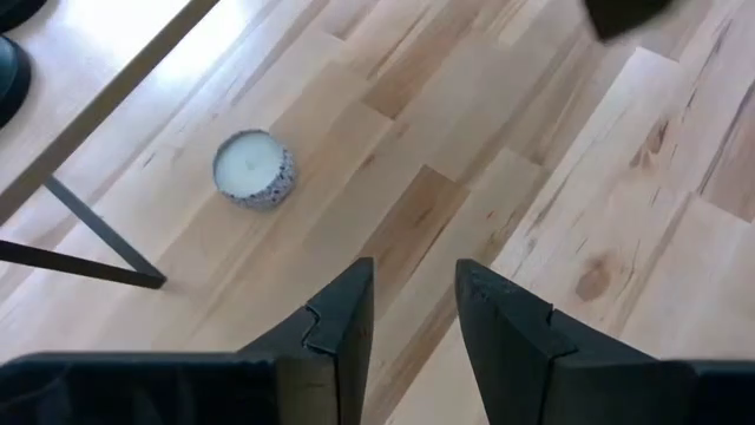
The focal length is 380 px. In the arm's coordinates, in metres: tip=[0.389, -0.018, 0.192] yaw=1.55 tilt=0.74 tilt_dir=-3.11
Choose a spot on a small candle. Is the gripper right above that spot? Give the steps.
Small candle: pixel (251, 168)
Going straight down, the gripper lands at: (406, 337)
Error right in the picture ≈ -0.118 m
Error up in the picture ≈ 0.124 m
Picture right, in the arm's axes = (cos(yaw), sin(yaw)) = (cos(1.55), sin(1.55)) = (0.021, 1.000)
Picture up, in the arm's axes = (-sin(yaw), cos(yaw)) = (-1.000, 0.021)
Move = error right × picture right + error up × picture up = -0.118 × (0.021, 1.000) + 0.124 × (-1.000, 0.021) = (-0.126, -0.115) m
Target = tip + move = (0.389, -0.018) + (-0.126, -0.115) = (0.263, -0.133) m
Length of the move = √((-0.126)² + (-0.115)²) = 0.171 m
Lined up (within 0.02 m)? 0.171 ≥ 0.02, so no
